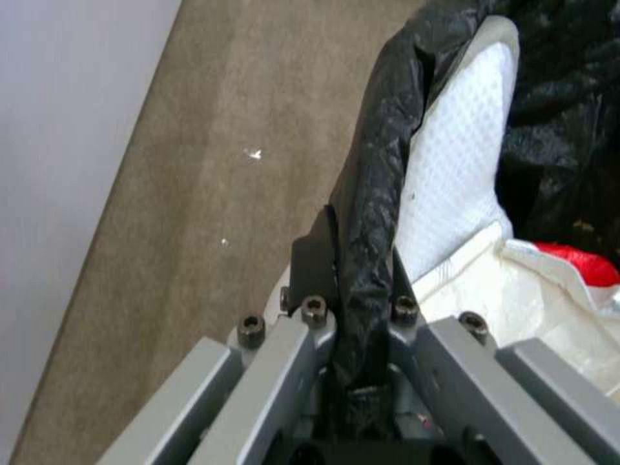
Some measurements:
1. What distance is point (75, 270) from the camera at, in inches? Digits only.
18.9
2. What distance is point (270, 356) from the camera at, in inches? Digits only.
3.1
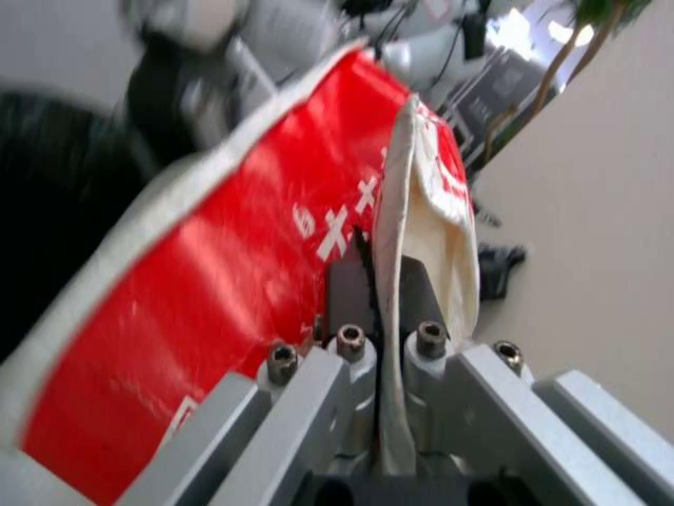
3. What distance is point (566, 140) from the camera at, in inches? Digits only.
60.8
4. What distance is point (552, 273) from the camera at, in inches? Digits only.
50.6
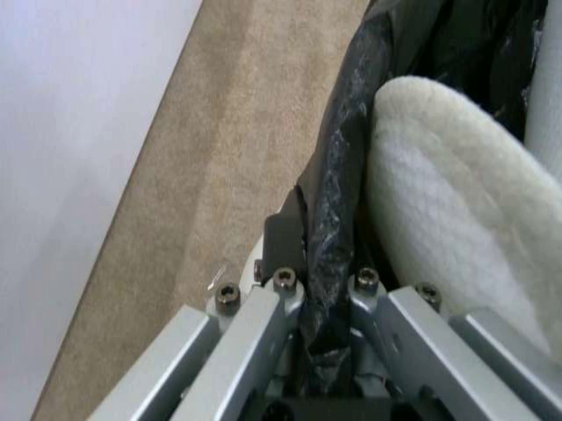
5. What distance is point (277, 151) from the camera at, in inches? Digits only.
24.8
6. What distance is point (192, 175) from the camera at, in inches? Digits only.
23.0
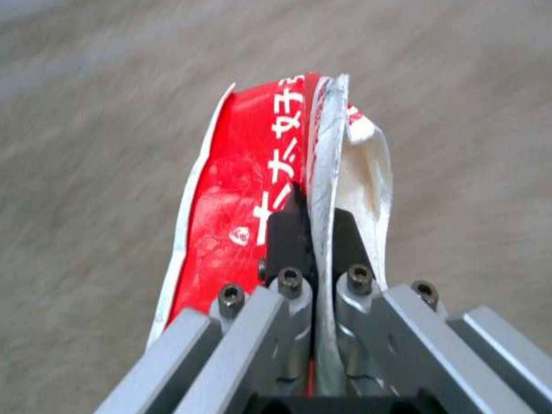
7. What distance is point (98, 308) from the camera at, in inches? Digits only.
11.1
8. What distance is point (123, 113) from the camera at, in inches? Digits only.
18.0
